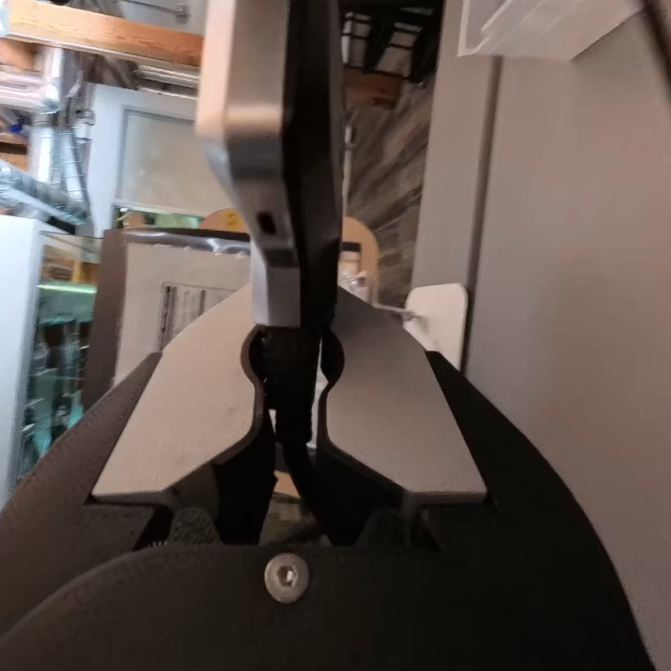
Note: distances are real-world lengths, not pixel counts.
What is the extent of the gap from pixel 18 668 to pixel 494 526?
64mm

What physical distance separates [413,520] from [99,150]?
14.873ft

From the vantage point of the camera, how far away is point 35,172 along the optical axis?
2.740 meters

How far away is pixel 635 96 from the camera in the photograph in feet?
0.969

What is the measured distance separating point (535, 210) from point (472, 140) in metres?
0.178

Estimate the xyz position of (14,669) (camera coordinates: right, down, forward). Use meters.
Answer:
(-0.036, 0.037, 0.041)

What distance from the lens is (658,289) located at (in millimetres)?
272

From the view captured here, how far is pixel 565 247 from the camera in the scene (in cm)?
34.6

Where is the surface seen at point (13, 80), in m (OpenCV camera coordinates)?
(-2.361, -1.868, 2.457)

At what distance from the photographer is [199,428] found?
7.4 cm

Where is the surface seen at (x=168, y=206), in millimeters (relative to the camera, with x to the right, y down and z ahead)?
(-1753, -1347, 3720)

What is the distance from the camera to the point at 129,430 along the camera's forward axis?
72mm

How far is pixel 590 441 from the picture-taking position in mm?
312

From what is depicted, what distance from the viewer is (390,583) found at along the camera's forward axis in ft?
0.172

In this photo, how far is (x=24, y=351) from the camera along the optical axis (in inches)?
93.40

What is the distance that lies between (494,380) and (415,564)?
1.299 feet

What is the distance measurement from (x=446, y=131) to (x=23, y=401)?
3.056 meters

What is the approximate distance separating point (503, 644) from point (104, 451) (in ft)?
0.218
